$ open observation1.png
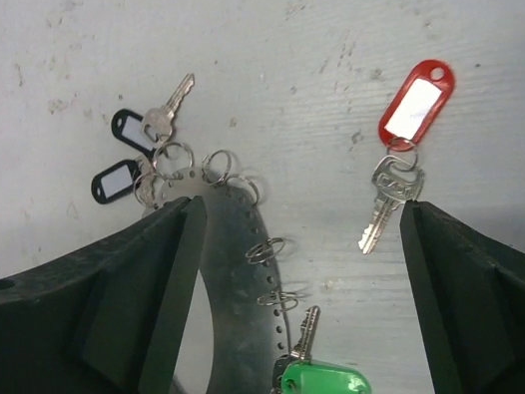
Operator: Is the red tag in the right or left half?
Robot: right
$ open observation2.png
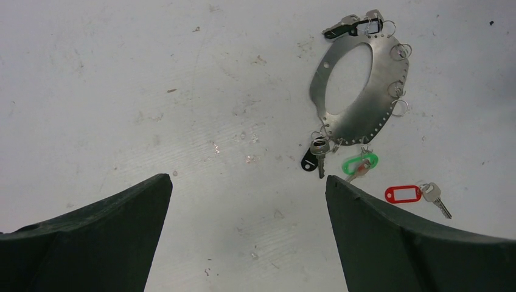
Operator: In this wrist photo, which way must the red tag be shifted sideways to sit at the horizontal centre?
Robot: left
